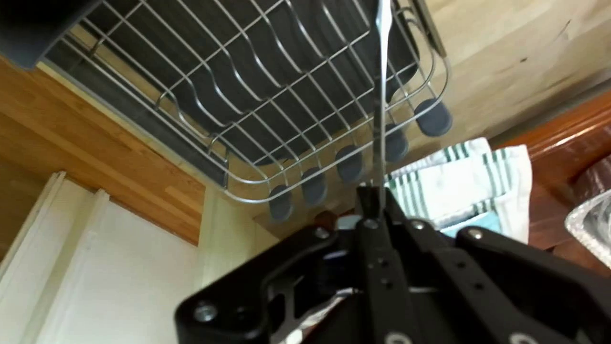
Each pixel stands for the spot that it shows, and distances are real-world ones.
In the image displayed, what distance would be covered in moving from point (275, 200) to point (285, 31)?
0.232 metres

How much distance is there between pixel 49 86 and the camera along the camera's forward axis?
4.618 ft

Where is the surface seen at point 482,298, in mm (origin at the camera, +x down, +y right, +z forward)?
(29, 41, 83)

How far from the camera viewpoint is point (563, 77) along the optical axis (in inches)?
21.95

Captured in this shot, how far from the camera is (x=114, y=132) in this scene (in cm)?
158.6

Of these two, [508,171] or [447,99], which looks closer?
[508,171]

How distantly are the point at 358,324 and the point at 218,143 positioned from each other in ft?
1.498

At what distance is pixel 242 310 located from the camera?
8.7 centimetres

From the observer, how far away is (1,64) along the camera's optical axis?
4.369 ft

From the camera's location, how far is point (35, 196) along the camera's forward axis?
1.787 m

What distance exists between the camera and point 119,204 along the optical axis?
6.160ft

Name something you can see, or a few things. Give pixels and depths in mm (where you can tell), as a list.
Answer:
- rack [229, 57]: 420 mm
- knife [380, 96]

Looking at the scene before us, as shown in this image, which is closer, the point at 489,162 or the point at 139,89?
the point at 139,89

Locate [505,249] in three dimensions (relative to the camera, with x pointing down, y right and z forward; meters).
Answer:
(0.024, 0.062, 0.111)

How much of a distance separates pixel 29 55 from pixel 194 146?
0.199 metres

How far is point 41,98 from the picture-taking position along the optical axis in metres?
1.438

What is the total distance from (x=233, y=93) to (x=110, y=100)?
14.3cm

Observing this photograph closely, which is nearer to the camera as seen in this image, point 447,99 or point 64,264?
point 447,99
